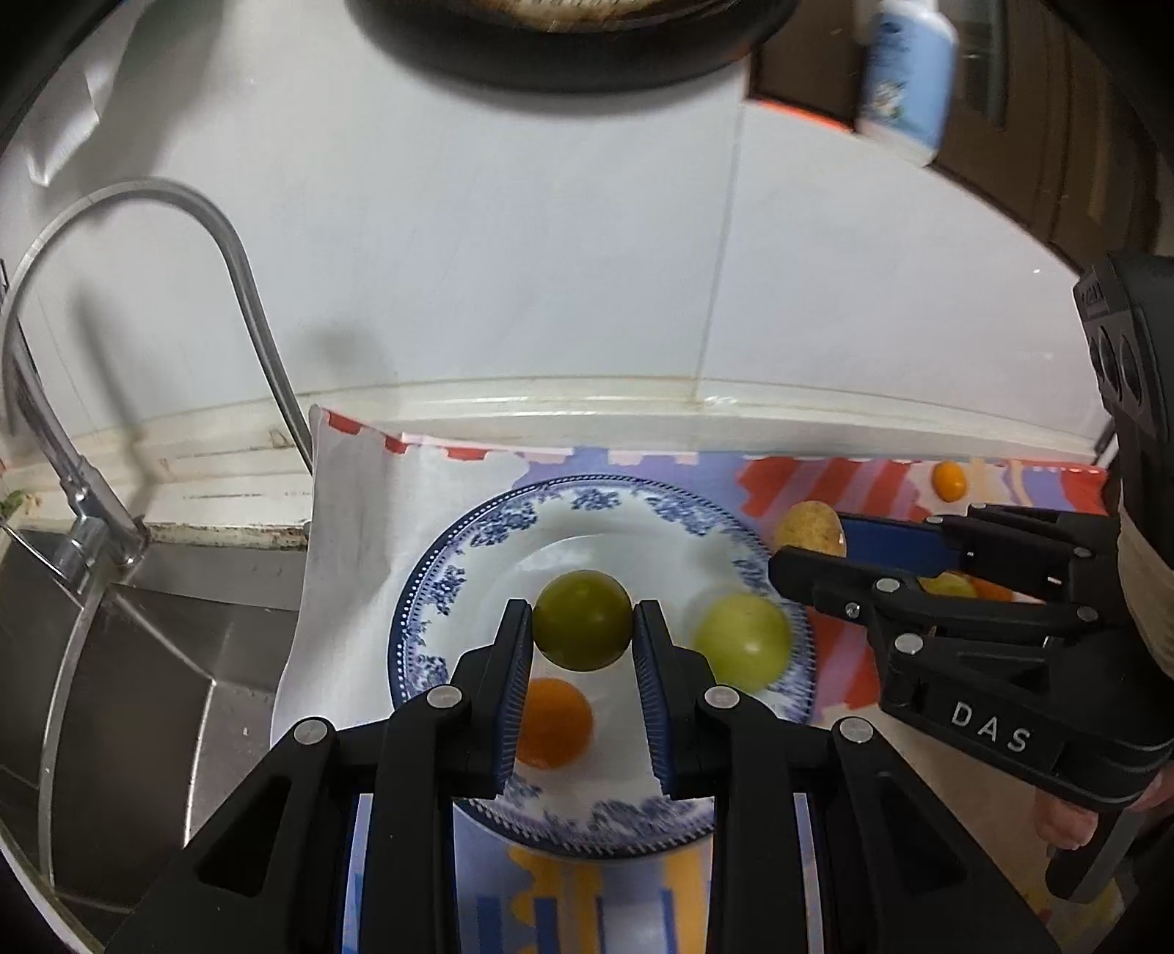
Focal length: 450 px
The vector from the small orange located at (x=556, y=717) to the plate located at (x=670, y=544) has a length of 13.0 cm.
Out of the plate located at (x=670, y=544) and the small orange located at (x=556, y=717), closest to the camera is the small orange.
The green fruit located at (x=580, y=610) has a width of 2.6 cm.
